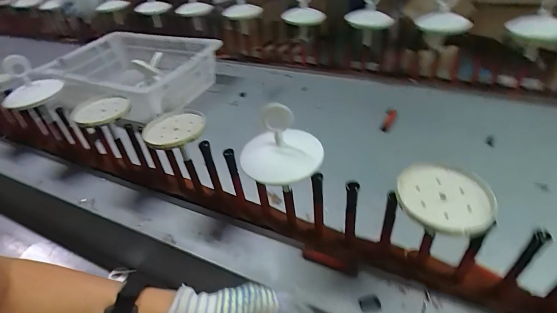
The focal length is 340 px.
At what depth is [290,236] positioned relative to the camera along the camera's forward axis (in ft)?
1.982

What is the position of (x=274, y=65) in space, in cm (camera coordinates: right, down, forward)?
(-1.4, -29.9, 110.5)

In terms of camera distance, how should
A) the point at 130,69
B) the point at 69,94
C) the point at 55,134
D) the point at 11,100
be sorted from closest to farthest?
1. the point at 11,100
2. the point at 55,134
3. the point at 69,94
4. the point at 130,69

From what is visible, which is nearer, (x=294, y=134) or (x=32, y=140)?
(x=294, y=134)

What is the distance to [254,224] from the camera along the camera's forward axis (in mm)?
630

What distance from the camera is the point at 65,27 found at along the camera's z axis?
1.536 metres

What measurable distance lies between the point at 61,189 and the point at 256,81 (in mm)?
660

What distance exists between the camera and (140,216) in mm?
688

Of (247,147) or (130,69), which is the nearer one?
(247,147)

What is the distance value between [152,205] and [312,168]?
40.1cm

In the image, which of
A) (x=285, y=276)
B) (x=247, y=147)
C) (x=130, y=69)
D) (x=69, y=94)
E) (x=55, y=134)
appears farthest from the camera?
(x=130, y=69)

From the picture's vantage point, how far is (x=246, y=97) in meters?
1.021

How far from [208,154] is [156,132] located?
0.321 feet

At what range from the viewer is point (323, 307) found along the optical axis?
1.700ft

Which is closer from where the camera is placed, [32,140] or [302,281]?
[302,281]

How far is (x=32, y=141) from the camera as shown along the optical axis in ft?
2.860

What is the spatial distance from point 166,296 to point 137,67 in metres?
0.876

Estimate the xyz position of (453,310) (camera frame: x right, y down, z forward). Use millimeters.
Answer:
(254, 223, 486)

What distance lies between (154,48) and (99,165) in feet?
1.810

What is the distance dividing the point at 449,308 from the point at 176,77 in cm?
94.8

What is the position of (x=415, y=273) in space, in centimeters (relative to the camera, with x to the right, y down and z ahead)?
(21.0, 17.8, 51.3)

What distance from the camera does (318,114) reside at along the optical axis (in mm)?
1134

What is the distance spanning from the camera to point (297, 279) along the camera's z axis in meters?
0.551
